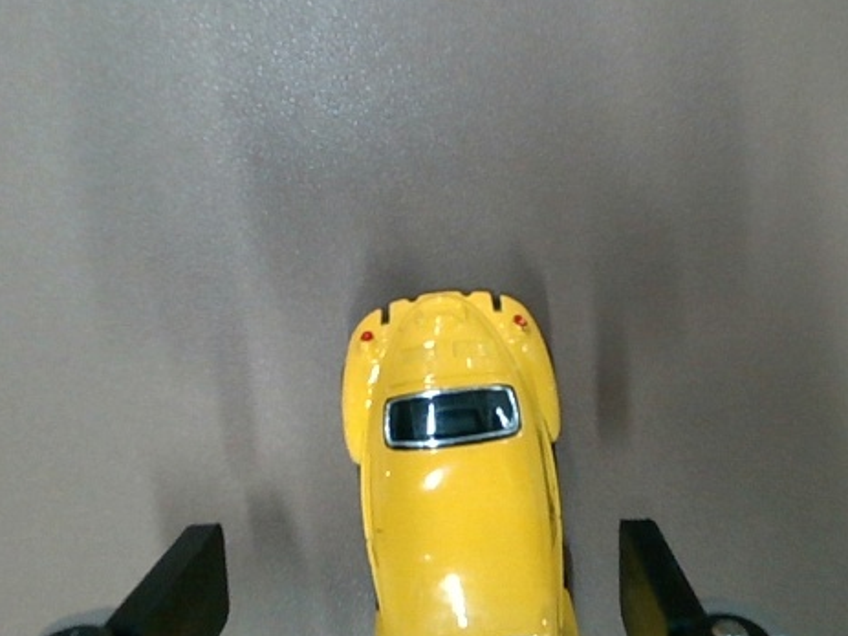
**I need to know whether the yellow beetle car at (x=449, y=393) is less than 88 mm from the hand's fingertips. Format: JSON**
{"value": true}

